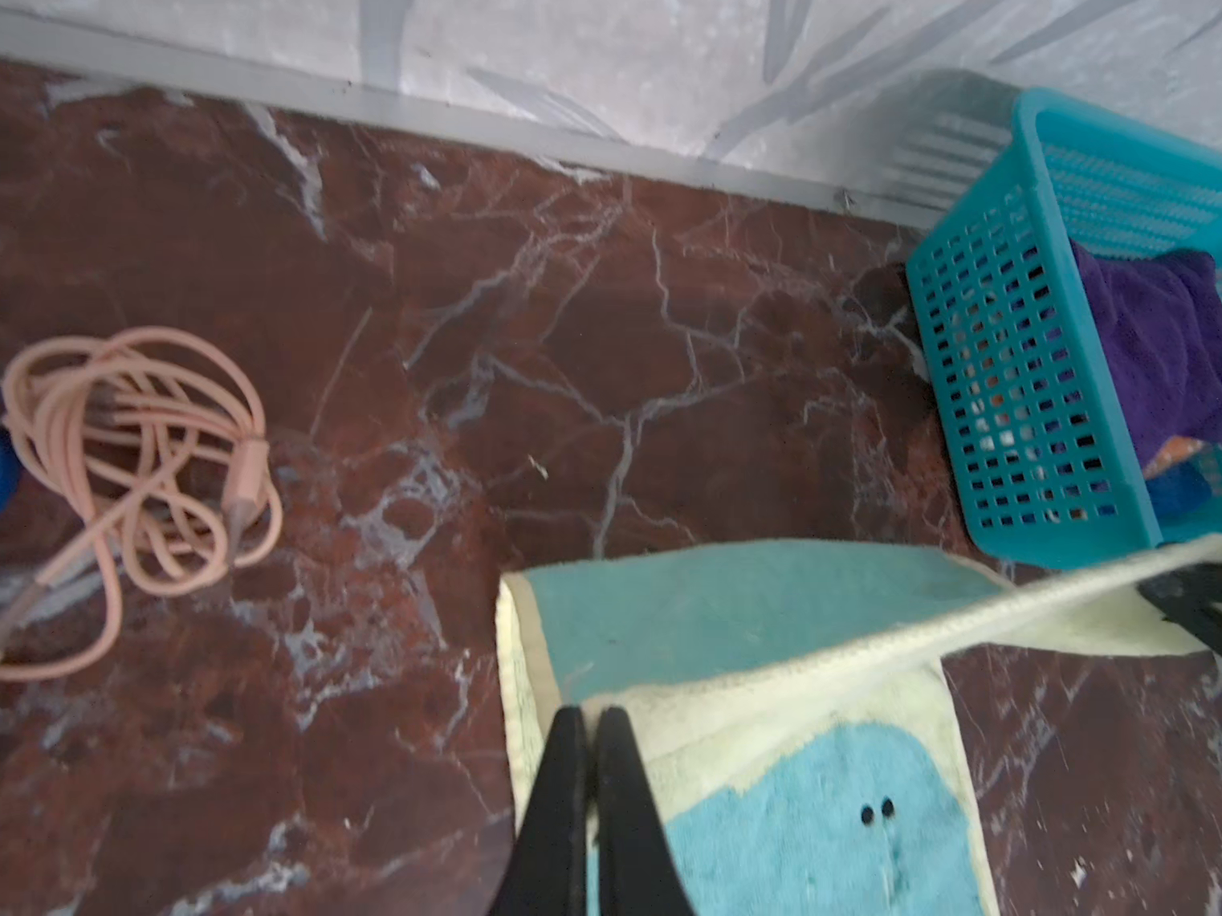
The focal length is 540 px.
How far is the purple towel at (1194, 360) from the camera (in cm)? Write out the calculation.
True size ~ 14.1 cm
Opposite edges: (1162, 256), (1219, 441)
Size in the image = sqrt((1219 - 1162)**2 + (441 - 256)**2) = 194 px
Depth = focal length * true size / size in the image = 540 * 14.1 / 194 = 39.2 cm
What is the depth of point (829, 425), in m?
0.32
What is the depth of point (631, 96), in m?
0.31
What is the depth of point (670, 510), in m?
0.27
